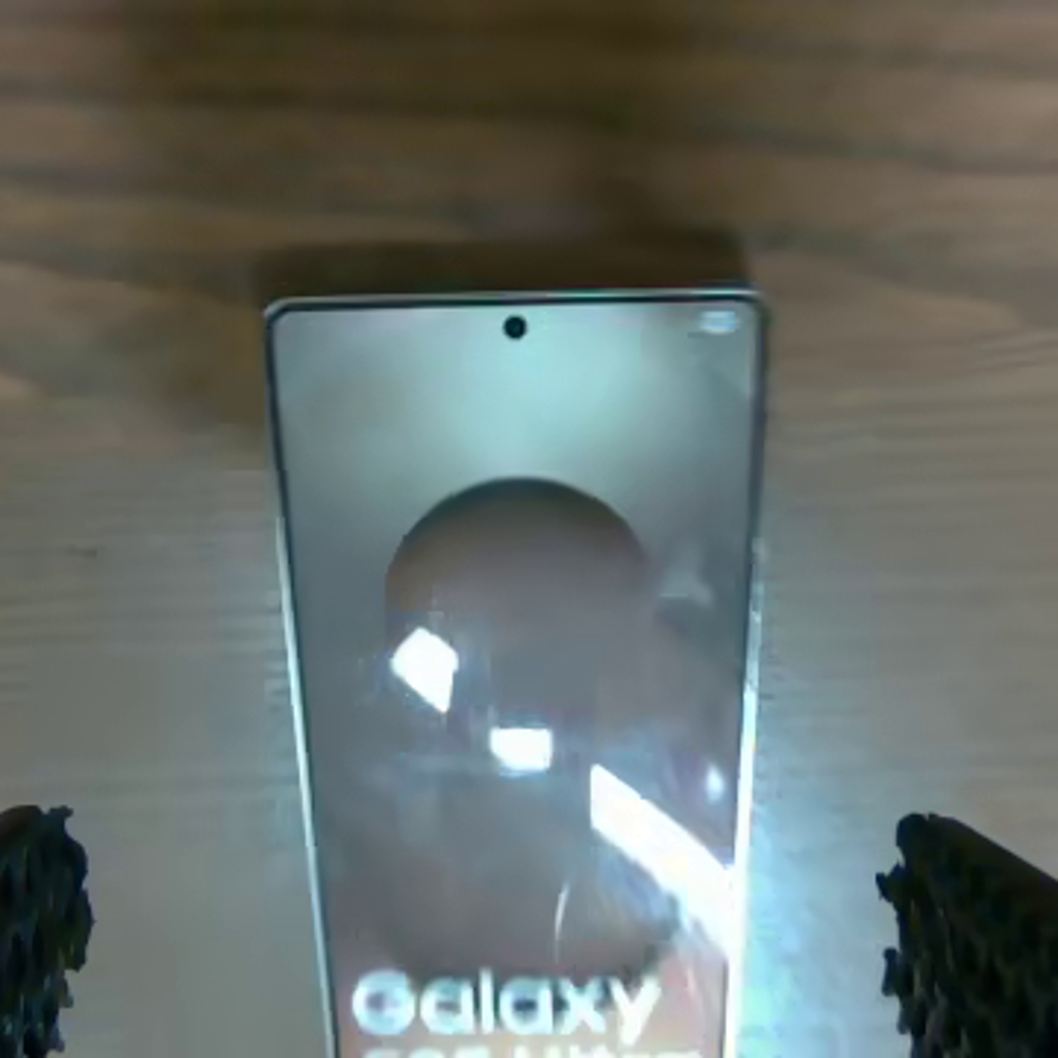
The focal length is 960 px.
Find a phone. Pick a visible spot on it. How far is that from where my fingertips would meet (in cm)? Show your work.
Where the fingertips would meet: pixel (497, 868), depth ≈ 9.5 cm
Phone: pixel (515, 430), depth ≈ 14.8 cm
Forward = object depth − fingertip depth = 14.8 − 9.5 = 5.3 cm
Right of the fingertips ≈ 0.2 cm
Down from the fingertips ≈ -4.9 cm
Straight-line distance = √(forward² + right² + down²) = √(5.3² + 0.2² + (-4.9)²) = 7.2 cm
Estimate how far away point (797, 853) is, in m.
0.182
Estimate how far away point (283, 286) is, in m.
0.151
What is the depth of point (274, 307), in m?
0.142
